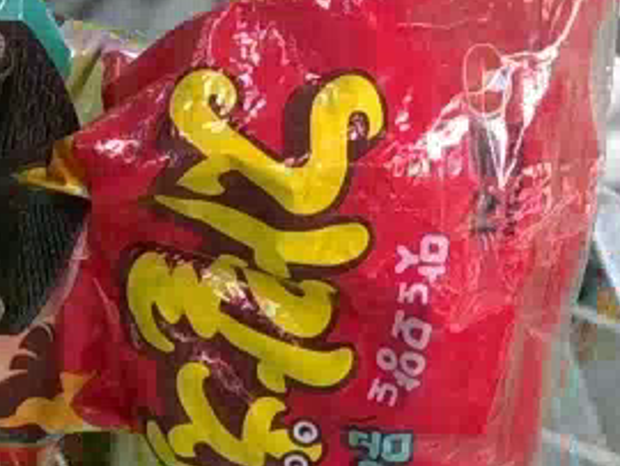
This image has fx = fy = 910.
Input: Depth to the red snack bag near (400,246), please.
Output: 177mm.
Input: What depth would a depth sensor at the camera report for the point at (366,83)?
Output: 175mm.
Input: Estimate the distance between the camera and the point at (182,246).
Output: 189mm.
